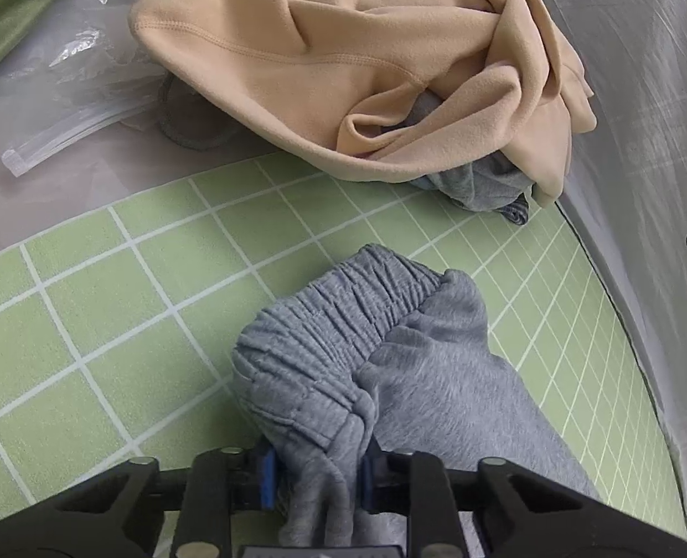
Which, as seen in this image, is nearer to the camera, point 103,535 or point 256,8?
point 103,535

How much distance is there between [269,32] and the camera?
0.676 ft

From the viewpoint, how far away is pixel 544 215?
0.490 metres

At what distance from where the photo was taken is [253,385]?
0.132m

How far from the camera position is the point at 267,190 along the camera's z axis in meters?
0.237

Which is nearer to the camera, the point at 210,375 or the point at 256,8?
the point at 210,375

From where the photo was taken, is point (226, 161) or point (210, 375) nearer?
point (210, 375)

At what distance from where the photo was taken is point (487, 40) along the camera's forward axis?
8.14 inches

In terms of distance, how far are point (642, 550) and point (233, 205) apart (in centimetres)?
22.3

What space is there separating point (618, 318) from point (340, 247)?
0.500 meters

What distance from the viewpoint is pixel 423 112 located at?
0.734ft

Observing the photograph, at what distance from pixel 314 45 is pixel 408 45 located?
0.053m

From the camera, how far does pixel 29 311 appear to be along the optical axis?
0.134 m

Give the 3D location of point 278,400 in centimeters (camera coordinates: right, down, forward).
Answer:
(-2.1, 3.9, 12.7)

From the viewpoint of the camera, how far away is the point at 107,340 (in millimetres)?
149

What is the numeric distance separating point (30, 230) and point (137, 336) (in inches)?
2.92

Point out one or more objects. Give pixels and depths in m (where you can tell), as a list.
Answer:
- white carrot-print sheet (680,210)
- crumpled beige garment (365,44): 0.202 m
- green grid mat (60,321): 0.140 m
- clear plastic bag (60,99)

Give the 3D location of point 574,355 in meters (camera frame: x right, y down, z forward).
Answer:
(0.237, 0.070, 0.372)
